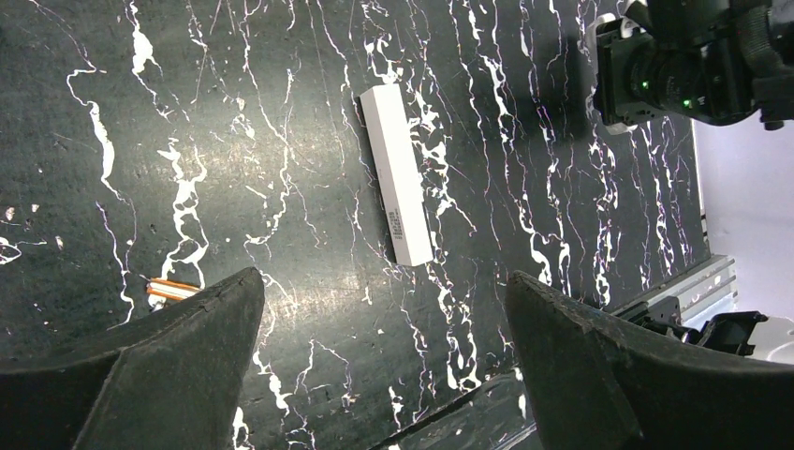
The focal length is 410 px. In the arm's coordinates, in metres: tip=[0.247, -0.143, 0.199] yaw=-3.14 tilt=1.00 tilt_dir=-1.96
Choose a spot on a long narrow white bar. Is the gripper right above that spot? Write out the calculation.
Long narrow white bar: pixel (381, 98)
Where the gripper would land: (263, 254)
Gap right in the picture ≈ 0.085 m
Gap up in the picture ≈ 0.125 m
Picture right, in the arm's axes = (cos(yaw), sin(yaw)) = (cos(-3.14), sin(-3.14)) = (-1.000, -0.002)
Picture up, in the arm's axes = (-sin(yaw), cos(yaw)) = (0.002, -1.000)
Move = gap right · picture right + gap up · picture up = 0.085 · (-1.000, -0.002) + 0.125 · (0.002, -1.000) = (-0.085, -0.125) m
Goal = tip + move = (0.247, -0.143) + (-0.085, -0.125) = (0.162, -0.268) m
Length of the move = √((-0.085)² + (-0.125)²) = 0.151 m
Lined up (within 0.02 m)? 0.151 ≥ 0.02, so no
